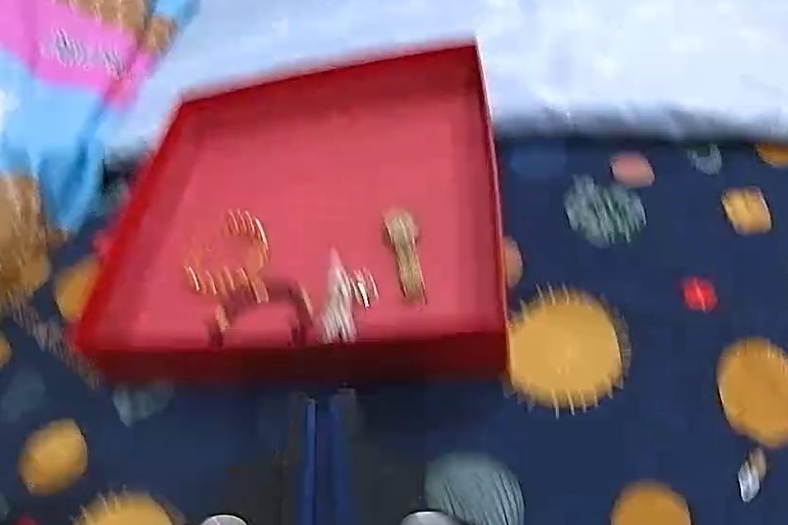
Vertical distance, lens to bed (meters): 0.239
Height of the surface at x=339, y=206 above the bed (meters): 0.018
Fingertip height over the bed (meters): 0.131
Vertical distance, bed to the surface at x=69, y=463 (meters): 0.000
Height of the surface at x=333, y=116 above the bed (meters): 0.036
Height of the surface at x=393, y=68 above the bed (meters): 0.069
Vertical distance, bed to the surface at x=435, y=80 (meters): 0.054
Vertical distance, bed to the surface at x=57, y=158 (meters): 0.053
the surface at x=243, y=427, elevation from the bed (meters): 0.000
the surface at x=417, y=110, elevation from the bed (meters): 0.034
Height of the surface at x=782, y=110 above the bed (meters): 0.028
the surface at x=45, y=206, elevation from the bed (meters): 0.026
